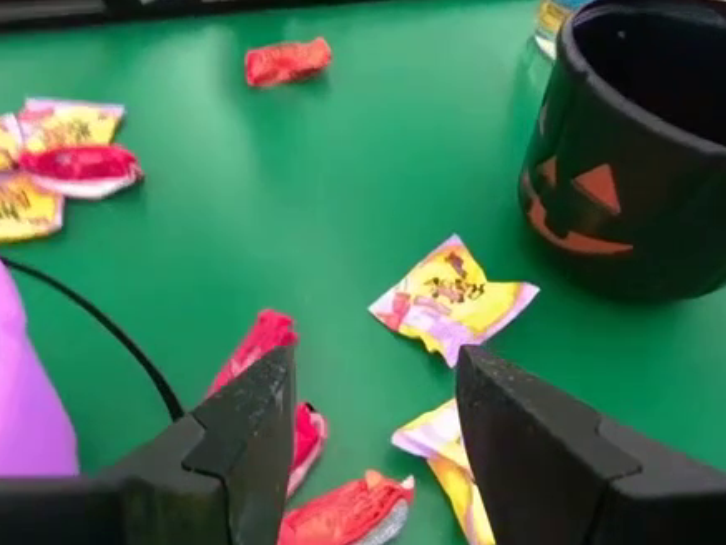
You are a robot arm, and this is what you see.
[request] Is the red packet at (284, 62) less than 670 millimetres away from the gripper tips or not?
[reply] yes
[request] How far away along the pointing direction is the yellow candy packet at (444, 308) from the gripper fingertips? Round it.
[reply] 8 inches
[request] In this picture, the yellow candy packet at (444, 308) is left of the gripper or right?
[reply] right
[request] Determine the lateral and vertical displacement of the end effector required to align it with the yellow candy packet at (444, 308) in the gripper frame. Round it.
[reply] 2 inches right, then 3 inches down
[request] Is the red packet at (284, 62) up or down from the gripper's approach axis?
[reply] up
